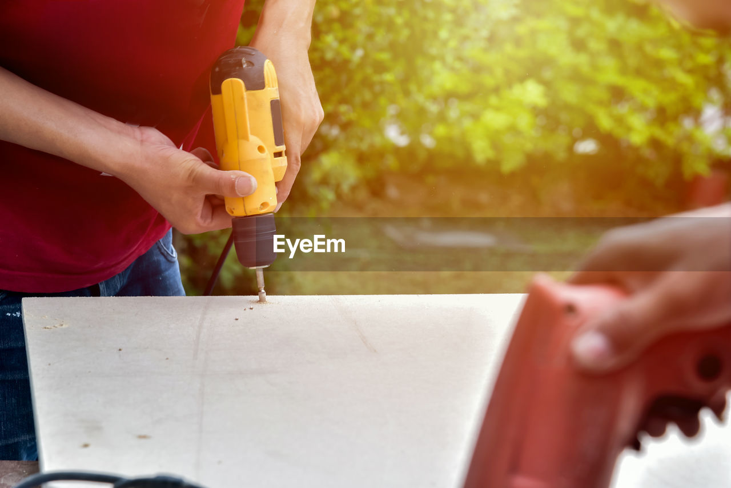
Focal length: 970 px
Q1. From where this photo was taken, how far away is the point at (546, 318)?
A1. approx. 65.9 cm

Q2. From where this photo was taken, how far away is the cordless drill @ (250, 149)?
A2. approx. 100.2 cm

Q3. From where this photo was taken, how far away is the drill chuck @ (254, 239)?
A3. approx. 102.3 cm

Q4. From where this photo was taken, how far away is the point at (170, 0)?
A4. approx. 95.2 cm

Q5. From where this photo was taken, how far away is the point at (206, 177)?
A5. approx. 96.1 cm

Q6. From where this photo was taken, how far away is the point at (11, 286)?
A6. approx. 96.6 cm

